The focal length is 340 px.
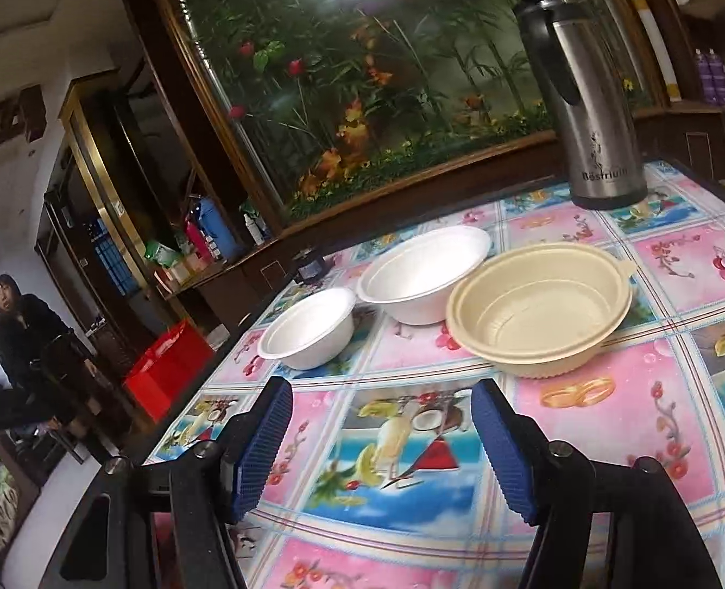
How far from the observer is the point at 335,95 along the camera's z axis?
1189 mm

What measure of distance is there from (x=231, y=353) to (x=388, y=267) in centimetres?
31.3

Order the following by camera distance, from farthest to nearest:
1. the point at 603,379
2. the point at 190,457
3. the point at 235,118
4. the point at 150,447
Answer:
the point at 235,118, the point at 150,447, the point at 603,379, the point at 190,457

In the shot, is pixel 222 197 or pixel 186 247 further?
pixel 186 247

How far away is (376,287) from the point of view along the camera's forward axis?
1.223 feet

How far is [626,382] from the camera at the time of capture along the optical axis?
16.4cm

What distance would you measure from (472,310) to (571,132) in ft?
0.94

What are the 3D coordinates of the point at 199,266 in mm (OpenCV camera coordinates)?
(-1064, -179, 1984)

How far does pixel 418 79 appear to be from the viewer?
1068mm

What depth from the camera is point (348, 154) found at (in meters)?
1.30

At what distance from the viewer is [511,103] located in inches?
39.95

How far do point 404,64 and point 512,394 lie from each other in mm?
1258

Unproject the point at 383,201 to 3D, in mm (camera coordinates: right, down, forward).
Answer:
(82, -378, 1315)

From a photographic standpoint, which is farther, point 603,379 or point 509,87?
point 509,87

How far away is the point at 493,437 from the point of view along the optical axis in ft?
0.29

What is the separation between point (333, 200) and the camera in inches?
56.05

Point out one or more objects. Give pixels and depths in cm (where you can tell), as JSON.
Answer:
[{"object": "larger white bowl", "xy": [423, 275], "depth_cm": 39.6}, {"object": "small white bowl", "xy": [310, 329]}, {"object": "steel thermos", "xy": [586, 101], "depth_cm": 28.5}, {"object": "beige ribbed bowl", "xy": [537, 308], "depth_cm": 26.9}]

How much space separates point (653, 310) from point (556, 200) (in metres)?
0.31
